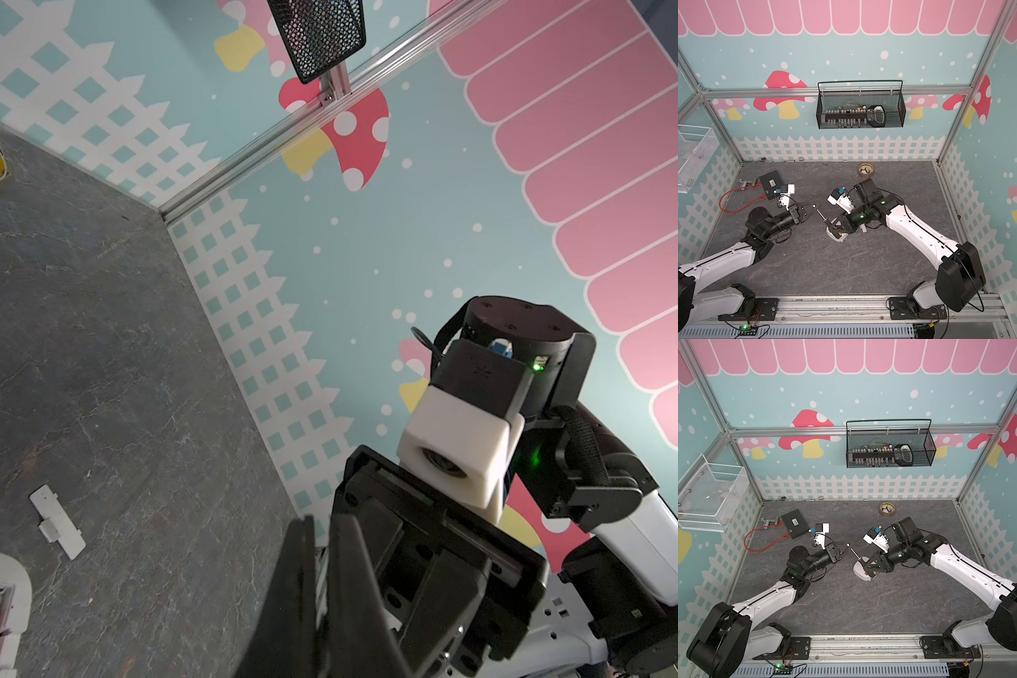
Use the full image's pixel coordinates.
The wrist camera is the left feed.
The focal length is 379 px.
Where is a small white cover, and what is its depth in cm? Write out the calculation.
Location: (57, 521)
Edges: (34, 491), (76, 556)
Size in the image = sqrt((76 - 34)^2 + (556 - 491)^2) = 77 px
Real size ≈ 5.8 cm
Depth = focal length * real size / size in the image = 379 * 5.8 / 77 = 28.5 cm
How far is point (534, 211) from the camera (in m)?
0.70
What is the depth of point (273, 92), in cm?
69.9
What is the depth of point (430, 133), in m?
0.75
